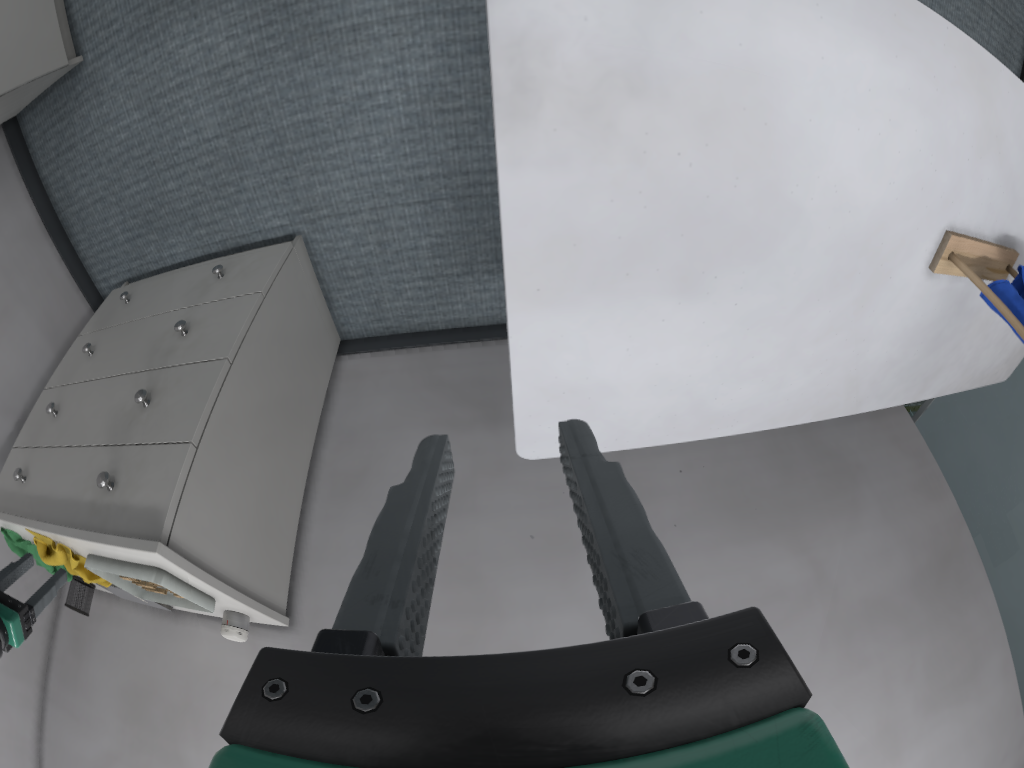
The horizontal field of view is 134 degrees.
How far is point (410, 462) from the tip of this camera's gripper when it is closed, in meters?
0.994

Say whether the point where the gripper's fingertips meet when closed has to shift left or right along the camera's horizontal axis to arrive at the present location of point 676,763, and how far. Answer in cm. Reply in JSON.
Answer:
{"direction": "right", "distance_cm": 2.1}

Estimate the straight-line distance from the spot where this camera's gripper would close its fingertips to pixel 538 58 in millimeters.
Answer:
293

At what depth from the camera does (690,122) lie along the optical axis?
0.311 meters

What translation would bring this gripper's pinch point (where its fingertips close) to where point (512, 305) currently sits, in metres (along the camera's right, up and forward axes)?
(0.003, 0.106, 0.287)

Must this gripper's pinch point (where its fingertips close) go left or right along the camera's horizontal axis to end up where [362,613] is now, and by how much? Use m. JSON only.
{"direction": "left", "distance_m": 0.027}

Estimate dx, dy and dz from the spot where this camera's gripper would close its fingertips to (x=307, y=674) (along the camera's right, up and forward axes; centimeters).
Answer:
(-2.8, -1.9, -11.6)

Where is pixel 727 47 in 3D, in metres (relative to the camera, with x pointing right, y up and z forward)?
(0.178, 0.279, 0.256)

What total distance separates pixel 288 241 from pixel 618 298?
1071mm

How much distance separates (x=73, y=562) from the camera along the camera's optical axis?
498mm

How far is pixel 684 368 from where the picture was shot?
0.549 m

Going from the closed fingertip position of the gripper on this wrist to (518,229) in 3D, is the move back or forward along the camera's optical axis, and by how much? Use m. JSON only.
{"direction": "forward", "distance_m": 0.221}

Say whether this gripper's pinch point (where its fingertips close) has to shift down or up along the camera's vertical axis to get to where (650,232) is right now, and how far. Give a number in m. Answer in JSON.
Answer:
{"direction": "up", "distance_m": 0.172}

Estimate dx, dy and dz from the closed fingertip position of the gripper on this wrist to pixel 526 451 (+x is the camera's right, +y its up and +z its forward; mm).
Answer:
(25, -79, 495)

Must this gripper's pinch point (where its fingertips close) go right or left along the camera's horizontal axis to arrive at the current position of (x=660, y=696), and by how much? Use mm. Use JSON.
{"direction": "right", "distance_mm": 21}

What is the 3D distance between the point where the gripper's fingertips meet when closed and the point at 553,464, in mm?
945

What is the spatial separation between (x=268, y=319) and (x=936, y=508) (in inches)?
77.43

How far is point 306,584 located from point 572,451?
3.298ft

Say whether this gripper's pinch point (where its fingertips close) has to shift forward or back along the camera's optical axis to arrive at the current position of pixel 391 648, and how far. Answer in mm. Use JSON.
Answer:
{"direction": "back", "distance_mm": 98}

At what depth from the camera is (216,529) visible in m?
0.642
